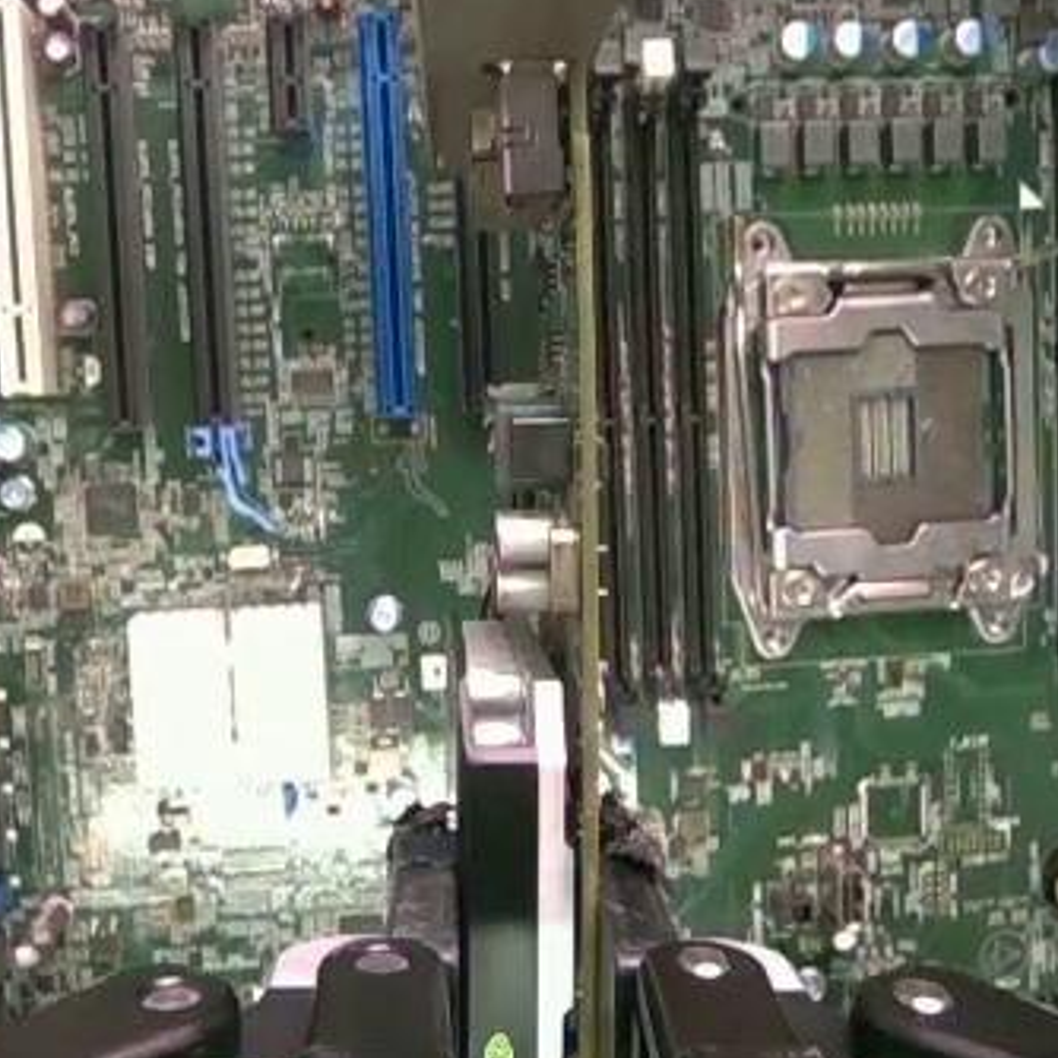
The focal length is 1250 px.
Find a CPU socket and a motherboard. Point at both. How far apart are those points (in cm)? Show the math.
CPU socket: at (882, 483), depth: about 29.7 cm
Motherboard: at (923, 673), depth: about 30.4 cm
Difference across the image: about 4.8 cm
Depth difference = 30.4 - 29.7 = 0.7 cm
Distance = sqrt(difference across the image^2 + depth difference^2) = sqrt(4.8^2 + 0.7^2) = 4.9 cm
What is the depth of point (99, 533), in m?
0.287
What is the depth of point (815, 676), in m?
0.302
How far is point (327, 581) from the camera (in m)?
0.292
